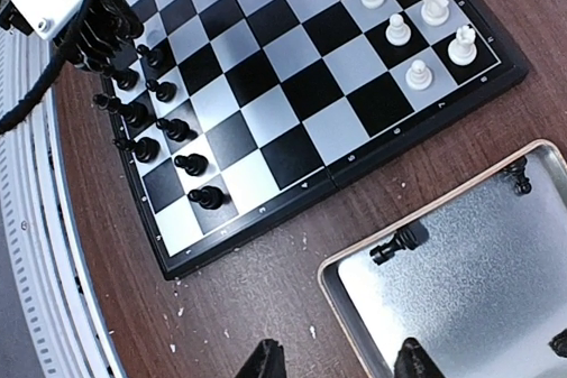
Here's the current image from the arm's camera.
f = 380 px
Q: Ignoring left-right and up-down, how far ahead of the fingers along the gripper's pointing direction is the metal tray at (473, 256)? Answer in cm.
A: That'd be 11.1 cm.
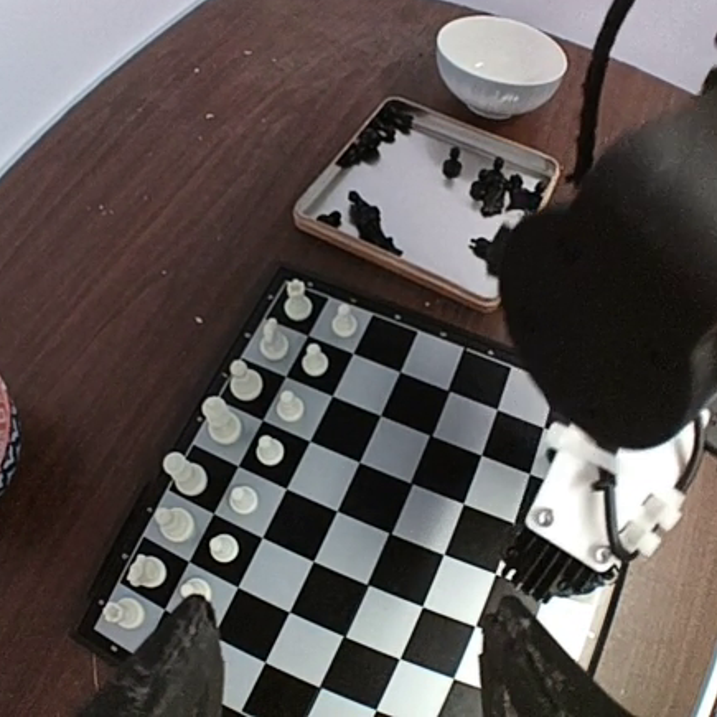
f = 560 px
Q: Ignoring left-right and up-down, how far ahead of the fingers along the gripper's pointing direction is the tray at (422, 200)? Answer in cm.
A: That'd be 37.6 cm.
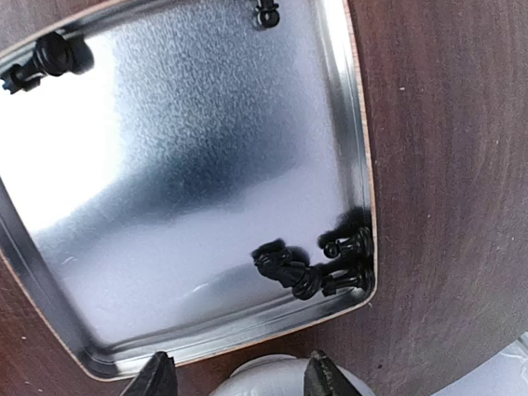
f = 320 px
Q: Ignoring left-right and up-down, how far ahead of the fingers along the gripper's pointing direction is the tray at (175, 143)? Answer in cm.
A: That'd be 5.8 cm.
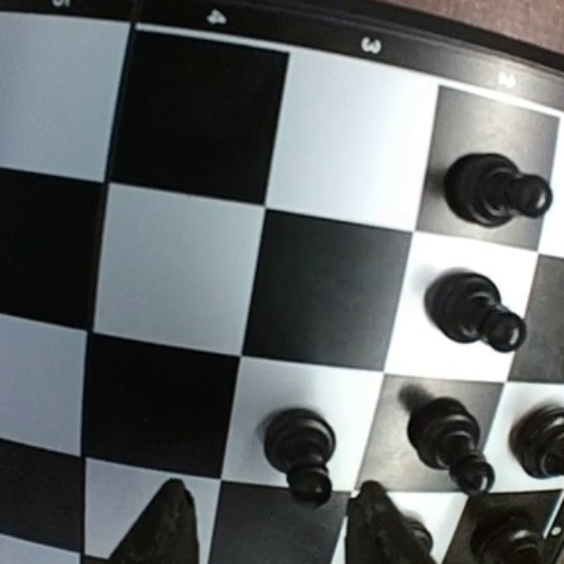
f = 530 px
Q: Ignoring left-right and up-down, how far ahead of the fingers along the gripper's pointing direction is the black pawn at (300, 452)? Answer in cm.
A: That'd be 1.3 cm.
